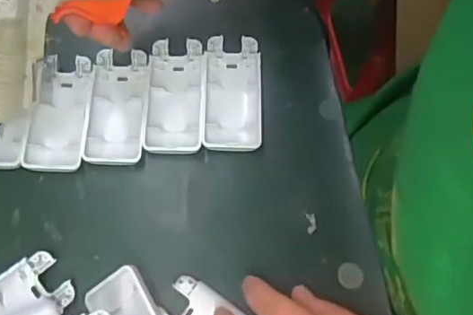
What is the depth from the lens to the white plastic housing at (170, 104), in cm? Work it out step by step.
Edge pixels: (189, 41), (181, 155)
Real size parallel to the image plane ≈ 9.1 cm
Apparent size = √((189 − 181)² + (155 − 41)²) = 114 px
Focal length ≈ 540 px
Distance from the camera = focal length × real size / apparent size = 540 × 9.1 / 114 = 43.1 cm
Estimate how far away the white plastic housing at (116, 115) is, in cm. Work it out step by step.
Edge pixels: (133, 50), (120, 165)
Real size parallel to the image plane ≈ 9.2 cm
Apparent size = √((133 − 120)² + (165 − 50)²) = 116 px
Distance from the camera = focal length × real size / apparent size = 540 × 9.2 / 116 = 42.8 cm
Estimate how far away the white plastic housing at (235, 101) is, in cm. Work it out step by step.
Edge pixels: (246, 36), (245, 152)
Real size parallel to the image plane ≈ 9.2 cm
Apparent size = √((246 − 245)² + (152 − 36)²) = 116 px
Distance from the camera = focal length × real size / apparent size = 540 × 9.2 / 116 = 42.8 cm
